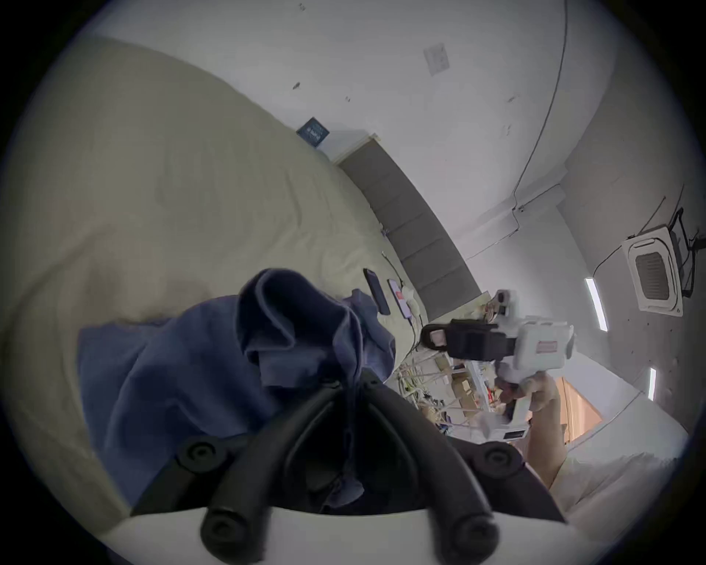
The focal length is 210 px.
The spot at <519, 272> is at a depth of 431.4 centimetres.
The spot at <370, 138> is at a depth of 114.3 centimetres.
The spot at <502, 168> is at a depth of 227.7 centimetres.
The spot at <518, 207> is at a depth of 449.6 centimetres.
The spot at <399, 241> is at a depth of 101.1 centimetres.
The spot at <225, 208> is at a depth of 25.0 centimetres.
